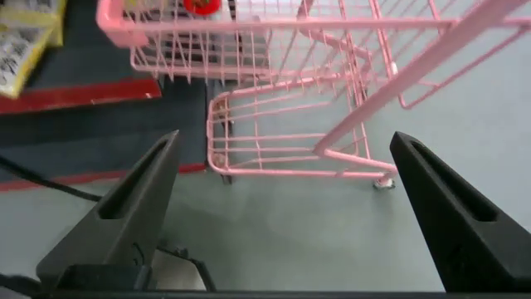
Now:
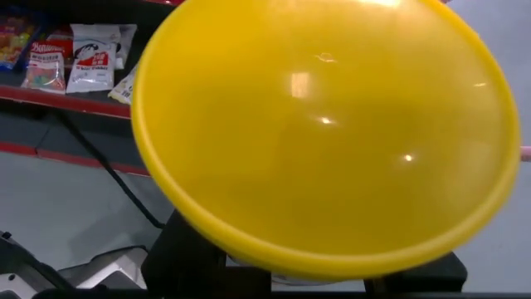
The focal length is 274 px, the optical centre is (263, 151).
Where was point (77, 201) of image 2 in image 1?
[21, 235]
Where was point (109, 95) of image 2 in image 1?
out of view
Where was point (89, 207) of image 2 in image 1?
[37, 238]
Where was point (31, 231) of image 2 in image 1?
out of view
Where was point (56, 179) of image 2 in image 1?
out of view
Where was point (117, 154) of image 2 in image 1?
[49, 166]
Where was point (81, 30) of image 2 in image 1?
out of view
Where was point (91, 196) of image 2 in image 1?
[37, 224]
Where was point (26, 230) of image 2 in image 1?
out of view
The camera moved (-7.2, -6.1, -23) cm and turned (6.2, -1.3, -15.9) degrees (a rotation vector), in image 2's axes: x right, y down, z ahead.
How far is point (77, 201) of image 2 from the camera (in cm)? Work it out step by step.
Same point in image 1: (21, 235)
Lens distortion: small
Corrected for the turn = (21, 235) rotated by (-6.2, 1.3, 15.9) degrees = (8, 196)
Parallax in x = 8 - 77 = -69 px
Pixels from centre = 8 - 263 = -255 px
Depth = (focal length * move right - pixels from centre * move ahead) / parallax = (274 * (-7.2) - (-255) * (-23)) / (-69) = (-1972.8 - 5865) / (-69) = -7837.8 / (-69) = 113.6 cm
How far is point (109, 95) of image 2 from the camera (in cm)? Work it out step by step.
Same point in image 1: out of view, so can't triangulate
Depth: about 77.7 cm
